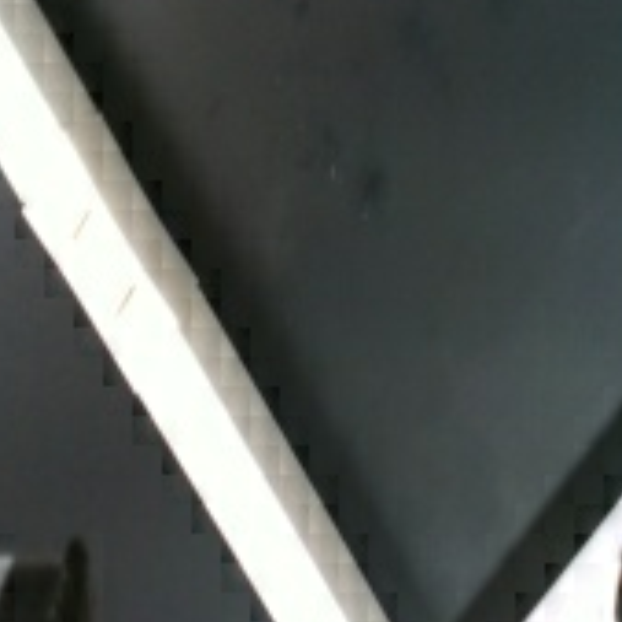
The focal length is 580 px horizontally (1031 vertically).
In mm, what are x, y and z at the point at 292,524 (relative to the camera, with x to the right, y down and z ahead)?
(-7, 44, 213)

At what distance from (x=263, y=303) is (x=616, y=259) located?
0.446ft

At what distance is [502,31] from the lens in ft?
0.685

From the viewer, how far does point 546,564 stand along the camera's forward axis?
9.62 inches

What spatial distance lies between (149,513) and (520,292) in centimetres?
16.1

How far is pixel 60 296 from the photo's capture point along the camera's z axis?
23.3 cm

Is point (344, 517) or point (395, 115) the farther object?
point (344, 517)

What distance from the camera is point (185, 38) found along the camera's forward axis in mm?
214

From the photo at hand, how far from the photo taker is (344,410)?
23.7 centimetres

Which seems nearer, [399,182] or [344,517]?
[399,182]

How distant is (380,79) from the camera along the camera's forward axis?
0.213m

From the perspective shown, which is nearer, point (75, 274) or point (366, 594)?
point (75, 274)

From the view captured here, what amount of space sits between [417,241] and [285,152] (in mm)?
54

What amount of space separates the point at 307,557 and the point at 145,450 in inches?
2.99

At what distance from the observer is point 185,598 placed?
0.255 meters

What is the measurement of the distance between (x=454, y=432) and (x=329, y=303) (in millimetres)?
59

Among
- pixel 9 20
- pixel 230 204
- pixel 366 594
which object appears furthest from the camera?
pixel 366 594

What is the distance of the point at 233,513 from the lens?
0.212 metres

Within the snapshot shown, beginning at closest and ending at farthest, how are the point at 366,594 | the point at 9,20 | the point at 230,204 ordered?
1. the point at 9,20
2. the point at 230,204
3. the point at 366,594

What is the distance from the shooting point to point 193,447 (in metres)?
0.208

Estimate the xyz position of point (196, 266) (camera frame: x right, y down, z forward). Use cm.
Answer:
(-4.5, -1.0, 22.9)

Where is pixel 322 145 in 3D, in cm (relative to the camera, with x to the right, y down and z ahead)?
(0.4, -3.5, 21.9)
